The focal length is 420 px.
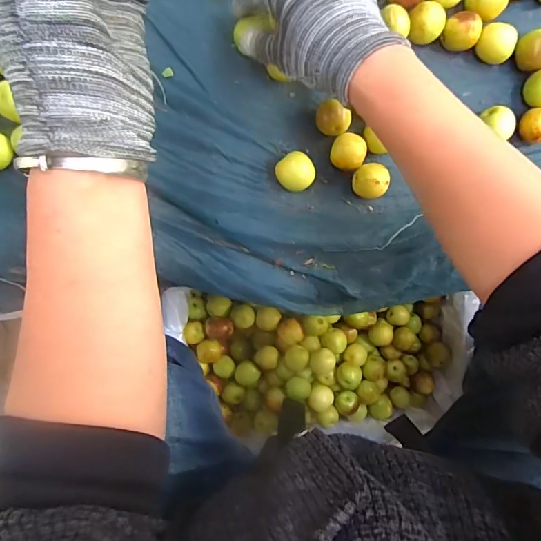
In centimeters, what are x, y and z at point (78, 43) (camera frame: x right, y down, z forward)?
(-7.6, -9.0, 16.6)

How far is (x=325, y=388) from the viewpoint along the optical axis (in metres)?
0.591

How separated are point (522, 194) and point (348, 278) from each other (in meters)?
0.179

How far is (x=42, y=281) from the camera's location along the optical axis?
0.678 feet

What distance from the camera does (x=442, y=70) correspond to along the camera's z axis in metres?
0.397

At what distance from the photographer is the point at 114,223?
0.205 metres

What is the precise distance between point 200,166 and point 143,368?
0.668ft

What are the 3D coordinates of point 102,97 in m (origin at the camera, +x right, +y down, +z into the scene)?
(-0.072, -0.074, 0.179)

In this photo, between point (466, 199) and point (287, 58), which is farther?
point (287, 58)

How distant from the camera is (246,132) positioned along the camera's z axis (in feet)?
1.252

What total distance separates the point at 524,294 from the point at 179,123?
298mm

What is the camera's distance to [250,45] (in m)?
0.336

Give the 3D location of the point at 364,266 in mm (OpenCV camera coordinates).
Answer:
(88, -4, 393)

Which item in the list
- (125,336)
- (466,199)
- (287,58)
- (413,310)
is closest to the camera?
(125,336)

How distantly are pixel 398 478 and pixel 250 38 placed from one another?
330 millimetres

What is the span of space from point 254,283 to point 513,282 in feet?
0.707

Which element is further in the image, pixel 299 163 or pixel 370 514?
pixel 299 163

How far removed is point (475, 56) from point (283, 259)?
0.266 metres

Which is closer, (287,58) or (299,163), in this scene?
(287,58)

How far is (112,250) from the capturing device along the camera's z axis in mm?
208

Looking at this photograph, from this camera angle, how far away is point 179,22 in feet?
1.199

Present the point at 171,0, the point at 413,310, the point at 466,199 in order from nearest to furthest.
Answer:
1. the point at 466,199
2. the point at 171,0
3. the point at 413,310

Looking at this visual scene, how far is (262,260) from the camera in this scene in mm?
396
